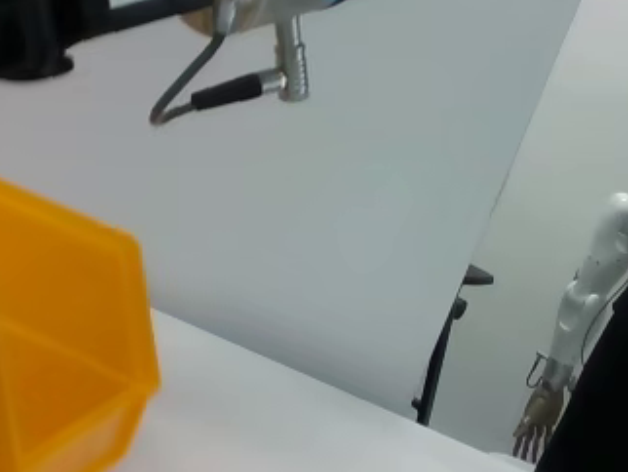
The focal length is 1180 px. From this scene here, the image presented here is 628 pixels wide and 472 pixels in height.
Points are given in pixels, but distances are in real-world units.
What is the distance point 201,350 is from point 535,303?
199.9 cm

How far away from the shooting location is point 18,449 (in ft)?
1.394

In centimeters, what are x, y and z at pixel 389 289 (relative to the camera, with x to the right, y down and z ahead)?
(5.6, 4.0, 88.0)

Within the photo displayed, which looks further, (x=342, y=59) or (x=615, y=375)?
(x=615, y=375)

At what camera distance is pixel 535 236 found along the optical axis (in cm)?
270.2

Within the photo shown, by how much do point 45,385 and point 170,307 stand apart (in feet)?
1.110

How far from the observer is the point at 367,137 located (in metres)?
0.860

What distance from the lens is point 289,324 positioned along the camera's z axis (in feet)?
2.918

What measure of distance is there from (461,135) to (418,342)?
15.8 centimetres

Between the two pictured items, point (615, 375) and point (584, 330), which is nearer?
point (615, 375)

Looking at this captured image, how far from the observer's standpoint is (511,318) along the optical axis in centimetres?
273.4

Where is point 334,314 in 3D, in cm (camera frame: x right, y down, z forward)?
(1.5, 5.9, 88.6)

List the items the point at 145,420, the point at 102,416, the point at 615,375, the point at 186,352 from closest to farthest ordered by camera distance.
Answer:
the point at 102,416, the point at 145,420, the point at 186,352, the point at 615,375

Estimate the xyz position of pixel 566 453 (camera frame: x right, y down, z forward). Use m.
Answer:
(0.258, 0.223, 1.215)

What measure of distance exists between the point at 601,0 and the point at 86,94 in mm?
1962

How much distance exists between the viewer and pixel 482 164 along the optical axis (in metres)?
0.859

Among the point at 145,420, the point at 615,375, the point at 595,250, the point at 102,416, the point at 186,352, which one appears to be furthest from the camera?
the point at 595,250

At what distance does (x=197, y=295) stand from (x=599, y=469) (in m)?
0.492

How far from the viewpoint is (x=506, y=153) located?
33.68 inches

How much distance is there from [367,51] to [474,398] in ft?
6.634

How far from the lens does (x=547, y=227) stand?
106.12 inches

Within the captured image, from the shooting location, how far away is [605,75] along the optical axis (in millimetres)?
2632

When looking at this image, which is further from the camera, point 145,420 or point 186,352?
point 186,352
